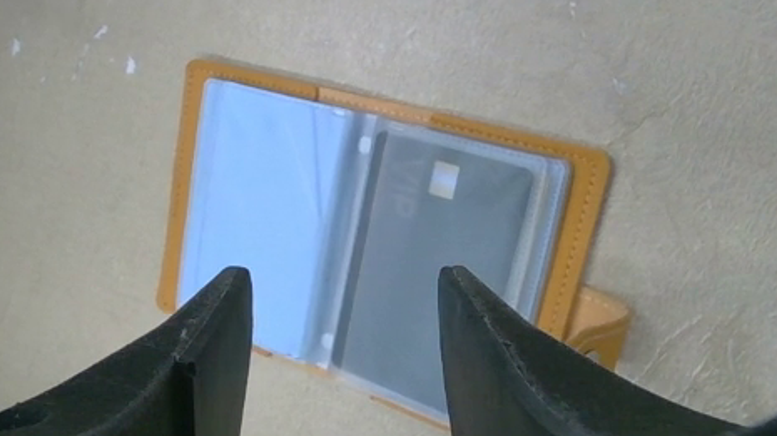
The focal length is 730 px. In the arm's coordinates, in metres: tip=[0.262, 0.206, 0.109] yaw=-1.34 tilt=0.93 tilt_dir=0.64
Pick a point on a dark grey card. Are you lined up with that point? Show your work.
Dark grey card: at (448, 194)
Where the gripper would land, going straight down: (485, 236)
Gap right in the picture ≈ -0.012 m
Gap up in the picture ≈ 0.013 m
Picture right, in the arm's axes = (cos(yaw), sin(yaw)) = (cos(-1.34), sin(-1.34)) = (0.229, -0.973)
Picture up, in the arm's axes = (-sin(yaw), cos(yaw)) = (0.973, 0.229)
Move = gap right × picture right + gap up × picture up = -0.012 × (0.229, -0.973) + 0.013 × (0.973, 0.229) = (0.010, 0.015) m
New position = tip + move = (0.262, 0.206) + (0.010, 0.015) = (0.272, 0.221) m
Distance to move = √(0.010² + 0.015²) = 0.018 m
Lined up (within 0.02 m)? 0.018 < 0.02, so yes
